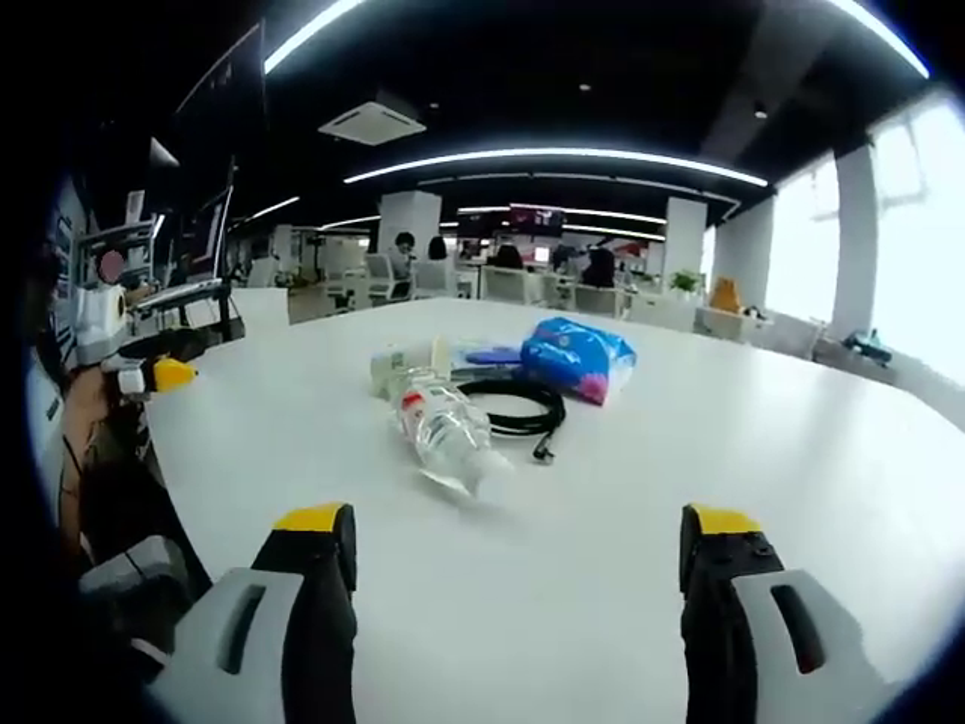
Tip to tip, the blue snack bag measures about 15.2cm.
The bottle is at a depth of 22.4cm.
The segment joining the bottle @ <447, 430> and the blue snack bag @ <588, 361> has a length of 23.8cm.
